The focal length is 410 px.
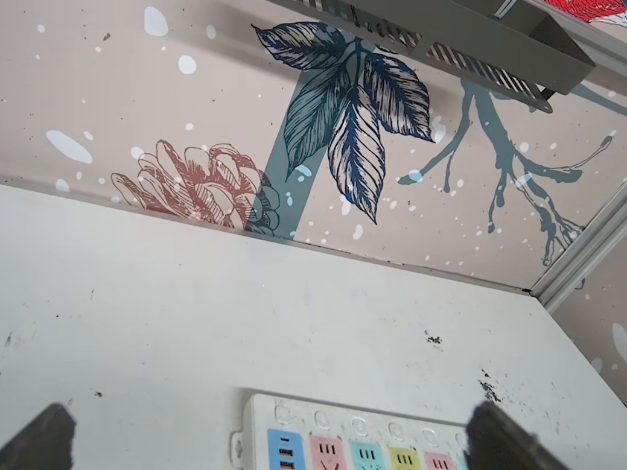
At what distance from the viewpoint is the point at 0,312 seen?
37.5 centimetres

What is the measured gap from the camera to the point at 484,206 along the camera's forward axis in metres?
0.775

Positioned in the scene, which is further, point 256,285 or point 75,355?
point 256,285

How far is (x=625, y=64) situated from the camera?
1.996 ft

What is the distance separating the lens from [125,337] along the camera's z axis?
417 millimetres

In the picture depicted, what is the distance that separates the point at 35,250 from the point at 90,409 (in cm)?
19.4

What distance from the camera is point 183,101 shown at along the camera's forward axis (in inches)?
20.88

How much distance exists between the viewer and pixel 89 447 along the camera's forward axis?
33.6 centimetres

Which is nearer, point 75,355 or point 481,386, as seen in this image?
point 75,355

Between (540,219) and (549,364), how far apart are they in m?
0.246

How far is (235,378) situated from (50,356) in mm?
182

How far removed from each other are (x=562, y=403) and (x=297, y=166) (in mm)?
504

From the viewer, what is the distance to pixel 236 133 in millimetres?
577

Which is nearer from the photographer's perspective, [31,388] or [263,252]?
[31,388]

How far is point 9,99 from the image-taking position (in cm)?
46.8

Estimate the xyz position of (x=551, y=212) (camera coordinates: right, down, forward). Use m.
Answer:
(0.439, -0.045, 0.819)

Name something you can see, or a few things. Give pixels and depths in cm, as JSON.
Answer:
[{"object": "strip", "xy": [349, 457], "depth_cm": 40.6}]

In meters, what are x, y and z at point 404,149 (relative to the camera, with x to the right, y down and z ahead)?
(0.142, -0.131, 0.667)
